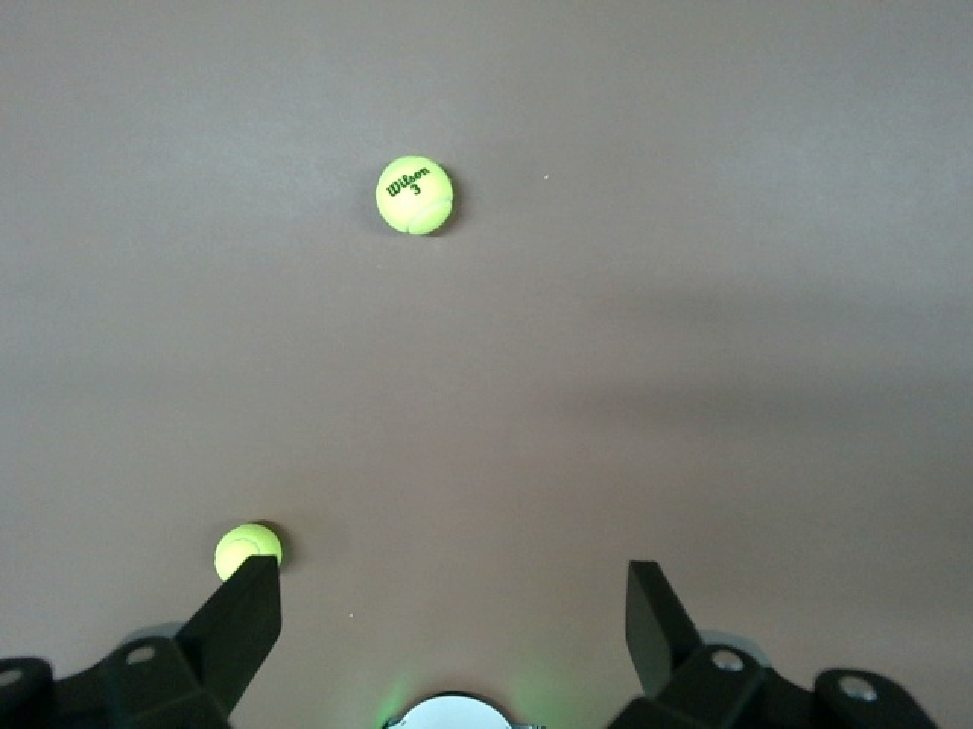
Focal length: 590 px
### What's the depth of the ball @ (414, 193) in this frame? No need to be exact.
51cm

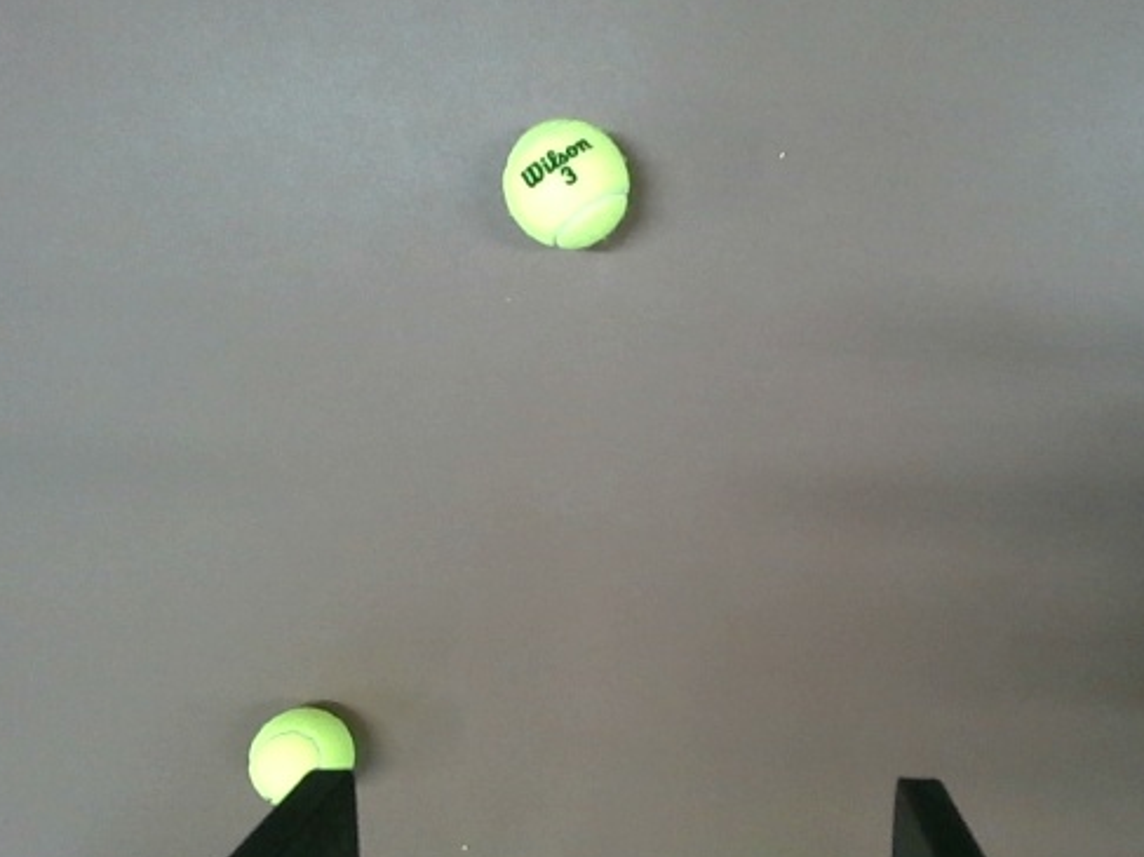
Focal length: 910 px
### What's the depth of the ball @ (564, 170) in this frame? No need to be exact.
48cm

